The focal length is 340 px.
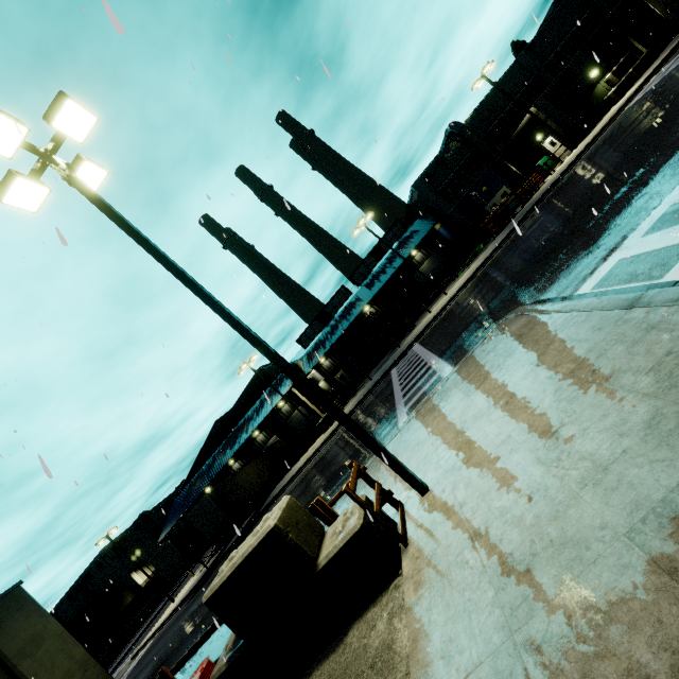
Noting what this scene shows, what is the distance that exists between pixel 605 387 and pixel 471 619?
302cm

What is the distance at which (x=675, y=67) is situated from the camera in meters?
18.1

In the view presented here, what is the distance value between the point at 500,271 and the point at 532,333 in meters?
11.8

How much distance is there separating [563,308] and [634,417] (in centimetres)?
394

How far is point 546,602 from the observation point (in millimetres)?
2848

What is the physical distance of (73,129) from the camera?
6.73 meters

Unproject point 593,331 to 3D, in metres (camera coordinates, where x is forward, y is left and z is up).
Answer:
(5.30, -3.97, 0.12)

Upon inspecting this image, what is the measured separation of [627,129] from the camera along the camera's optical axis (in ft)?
54.3

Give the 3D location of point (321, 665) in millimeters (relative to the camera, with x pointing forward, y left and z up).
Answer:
(5176, 267, -4974)

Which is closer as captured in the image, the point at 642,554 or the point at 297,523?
the point at 642,554

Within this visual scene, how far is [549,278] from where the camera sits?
32.9ft

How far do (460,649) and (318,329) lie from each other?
47101 mm

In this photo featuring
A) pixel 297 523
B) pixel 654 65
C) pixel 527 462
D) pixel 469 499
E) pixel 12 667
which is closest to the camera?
pixel 527 462

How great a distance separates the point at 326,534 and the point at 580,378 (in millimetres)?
4907

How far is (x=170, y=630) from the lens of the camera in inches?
933

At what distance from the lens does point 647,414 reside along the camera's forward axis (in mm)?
3361

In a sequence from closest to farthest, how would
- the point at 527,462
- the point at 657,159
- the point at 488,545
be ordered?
1. the point at 488,545
2. the point at 527,462
3. the point at 657,159

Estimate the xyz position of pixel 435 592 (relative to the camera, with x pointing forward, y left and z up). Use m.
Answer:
(4.04, -1.14, -3.01)

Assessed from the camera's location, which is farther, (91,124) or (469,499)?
(91,124)

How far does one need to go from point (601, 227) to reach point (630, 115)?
52.9 feet

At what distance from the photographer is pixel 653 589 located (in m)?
2.31

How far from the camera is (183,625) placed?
20.6 m

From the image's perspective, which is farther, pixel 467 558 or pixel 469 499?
pixel 469 499
